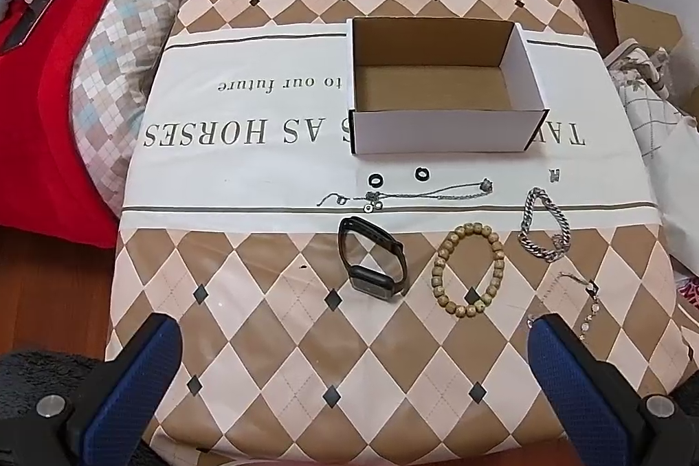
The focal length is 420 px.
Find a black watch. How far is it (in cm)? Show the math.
Position in the image: (370, 283)
Edge pixels: (365, 220), (380, 298)
Size in the image = sqrt((380 - 365)^2 + (298 - 220)^2) = 79 px
True size: about 6.9 cm
Depth = focal length * true size / size in the image = 420 * 6.9 / 79 = 36.7 cm
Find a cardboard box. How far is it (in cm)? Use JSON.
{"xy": [431, 84], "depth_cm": 45.0}
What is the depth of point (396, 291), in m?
0.347
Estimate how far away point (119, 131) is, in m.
0.474
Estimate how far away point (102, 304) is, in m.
0.801
